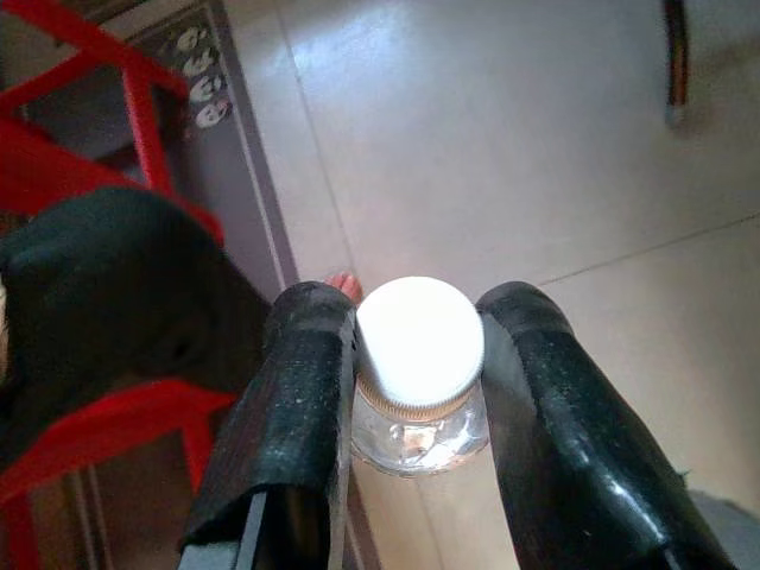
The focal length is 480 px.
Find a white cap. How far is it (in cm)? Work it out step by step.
Position in the image: (420, 329)
Opposite edges: (419, 277), (422, 419)
Apparent size = sqrt((422 - 419)**2 + (419 - 277)**2) = 142 px
Real size ~ 2.7 cm
Depth = focal length * real size / apparent size = 480 * 2.7 / 142 = 9.1 cm
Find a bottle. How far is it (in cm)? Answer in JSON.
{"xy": [420, 422], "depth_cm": 9.2}
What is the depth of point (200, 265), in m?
0.40
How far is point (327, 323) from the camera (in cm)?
7.9
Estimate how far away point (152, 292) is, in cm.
35.8
